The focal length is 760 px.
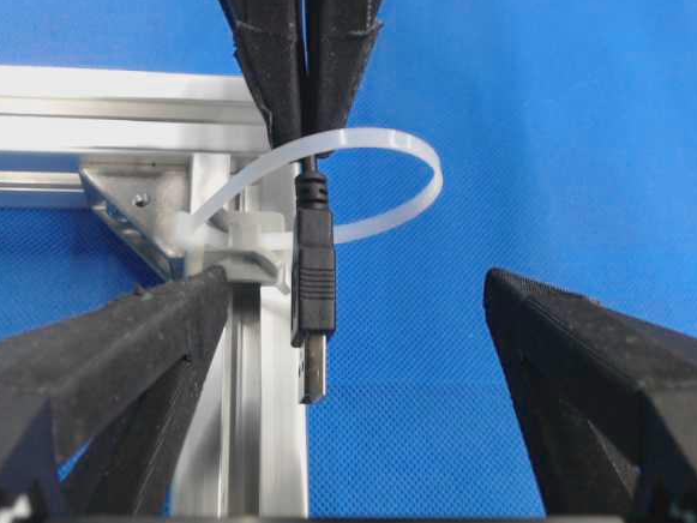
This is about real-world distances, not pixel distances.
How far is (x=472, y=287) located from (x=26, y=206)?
13.5 centimetres

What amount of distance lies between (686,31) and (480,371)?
18.3 cm

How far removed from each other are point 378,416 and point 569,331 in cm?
10.7

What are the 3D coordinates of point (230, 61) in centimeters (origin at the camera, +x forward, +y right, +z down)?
(26.4, -4.1, -6.9)

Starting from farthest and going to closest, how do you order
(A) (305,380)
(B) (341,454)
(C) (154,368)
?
(B) (341,454) > (A) (305,380) > (C) (154,368)

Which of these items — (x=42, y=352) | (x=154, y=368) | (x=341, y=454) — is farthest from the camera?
(x=341, y=454)

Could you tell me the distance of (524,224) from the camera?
24.8cm

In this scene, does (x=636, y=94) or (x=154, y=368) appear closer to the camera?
(x=154, y=368)

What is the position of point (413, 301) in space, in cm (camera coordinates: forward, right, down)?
(22.8, 1.9, 1.2)

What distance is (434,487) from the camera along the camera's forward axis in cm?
20.0

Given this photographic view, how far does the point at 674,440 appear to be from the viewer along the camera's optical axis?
2.99 inches

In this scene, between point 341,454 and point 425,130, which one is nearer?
point 341,454

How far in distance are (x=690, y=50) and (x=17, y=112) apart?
9.85 inches

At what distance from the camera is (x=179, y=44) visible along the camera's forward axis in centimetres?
26.5

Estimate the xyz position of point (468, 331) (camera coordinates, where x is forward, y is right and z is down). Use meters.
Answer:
(0.225, 0.035, 0.021)

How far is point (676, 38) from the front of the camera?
306mm

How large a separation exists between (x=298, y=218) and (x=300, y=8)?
0.142 ft

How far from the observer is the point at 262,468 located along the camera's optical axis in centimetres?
17.2

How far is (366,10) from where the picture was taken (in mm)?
155

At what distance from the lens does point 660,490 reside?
80mm

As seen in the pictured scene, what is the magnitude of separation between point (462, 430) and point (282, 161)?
9.4cm

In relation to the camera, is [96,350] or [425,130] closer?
[96,350]

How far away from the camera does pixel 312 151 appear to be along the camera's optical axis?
15.9 cm
